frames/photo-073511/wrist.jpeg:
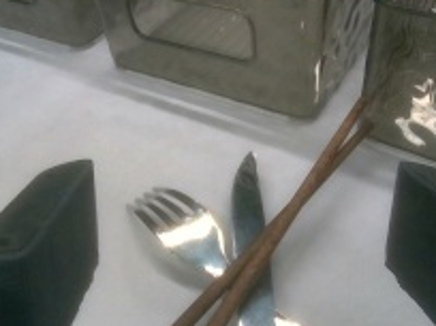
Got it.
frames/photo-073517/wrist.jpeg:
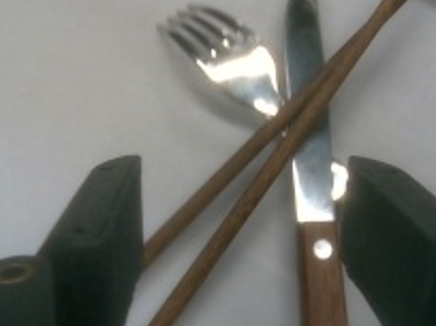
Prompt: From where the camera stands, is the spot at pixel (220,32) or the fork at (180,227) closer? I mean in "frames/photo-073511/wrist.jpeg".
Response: the fork at (180,227)

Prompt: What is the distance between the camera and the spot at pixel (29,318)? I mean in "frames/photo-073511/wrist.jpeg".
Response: 6.6 cm

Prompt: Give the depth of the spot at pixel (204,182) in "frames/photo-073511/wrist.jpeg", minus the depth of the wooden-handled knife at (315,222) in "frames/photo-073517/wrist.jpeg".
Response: 8.5 cm

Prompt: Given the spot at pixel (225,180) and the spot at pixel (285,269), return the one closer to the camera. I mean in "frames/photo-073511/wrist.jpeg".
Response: the spot at pixel (285,269)

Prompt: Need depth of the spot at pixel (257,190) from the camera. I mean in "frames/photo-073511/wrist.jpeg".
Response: 21.5 cm

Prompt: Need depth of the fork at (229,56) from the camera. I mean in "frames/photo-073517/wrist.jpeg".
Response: 17.4 cm

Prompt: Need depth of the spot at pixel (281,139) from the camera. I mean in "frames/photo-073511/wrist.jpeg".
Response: 25.4 cm

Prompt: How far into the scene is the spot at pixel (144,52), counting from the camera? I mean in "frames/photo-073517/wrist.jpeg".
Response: 19.4 cm

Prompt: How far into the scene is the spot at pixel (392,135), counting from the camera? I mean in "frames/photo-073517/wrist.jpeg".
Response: 17.4 cm

